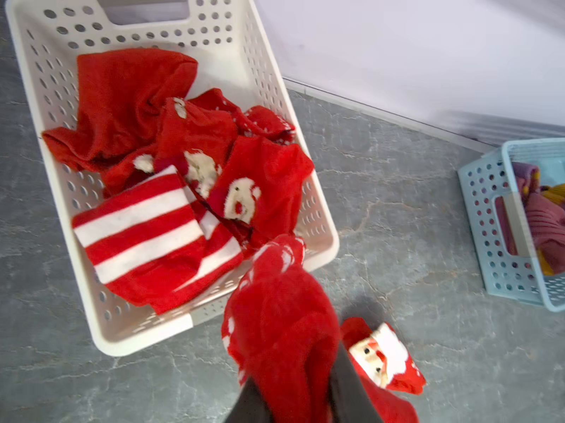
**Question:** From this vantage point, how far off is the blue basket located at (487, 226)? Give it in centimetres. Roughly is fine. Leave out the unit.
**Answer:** 34

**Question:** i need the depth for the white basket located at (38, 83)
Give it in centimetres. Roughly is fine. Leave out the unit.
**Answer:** 21

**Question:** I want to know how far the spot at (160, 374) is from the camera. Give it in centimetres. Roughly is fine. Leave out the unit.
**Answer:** 26

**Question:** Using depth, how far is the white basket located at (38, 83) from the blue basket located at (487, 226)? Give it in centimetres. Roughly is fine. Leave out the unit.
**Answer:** 54

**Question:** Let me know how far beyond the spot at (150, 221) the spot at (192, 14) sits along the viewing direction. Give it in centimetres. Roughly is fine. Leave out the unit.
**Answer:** 7

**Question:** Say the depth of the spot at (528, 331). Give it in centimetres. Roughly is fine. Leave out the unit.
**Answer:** 36

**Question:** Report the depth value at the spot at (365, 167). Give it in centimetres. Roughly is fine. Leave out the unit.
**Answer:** 34

